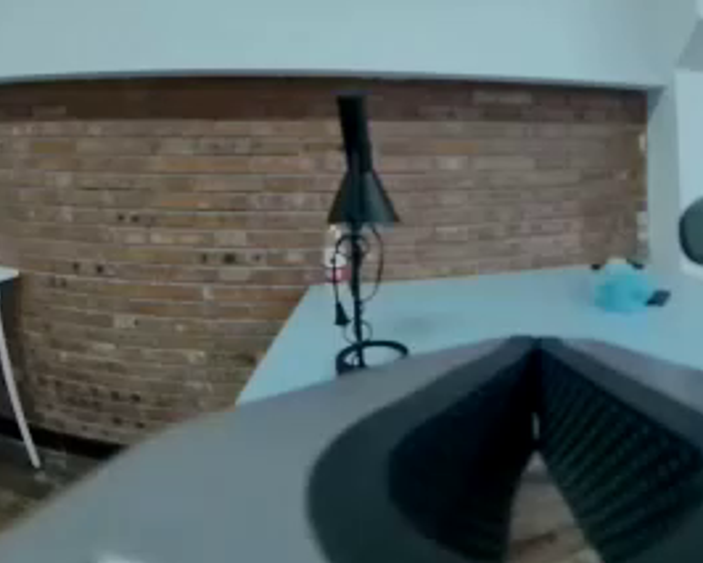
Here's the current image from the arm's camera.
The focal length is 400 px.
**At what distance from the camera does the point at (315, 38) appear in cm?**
107.9

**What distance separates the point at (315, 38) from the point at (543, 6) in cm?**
74.2

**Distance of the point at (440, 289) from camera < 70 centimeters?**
No.

